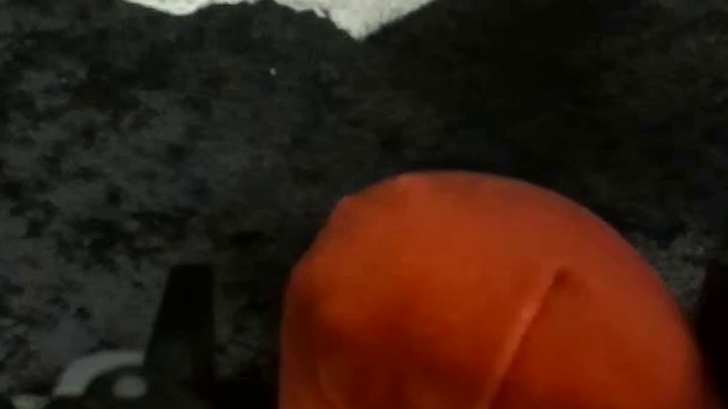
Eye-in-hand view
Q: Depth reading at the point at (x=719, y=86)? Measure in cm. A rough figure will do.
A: About 19 cm.
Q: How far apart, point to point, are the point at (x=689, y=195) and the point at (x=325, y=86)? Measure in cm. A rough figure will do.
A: About 8 cm apart.
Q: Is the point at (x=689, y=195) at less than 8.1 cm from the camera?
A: no
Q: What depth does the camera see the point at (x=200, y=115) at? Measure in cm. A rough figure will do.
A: Its depth is about 19 cm.
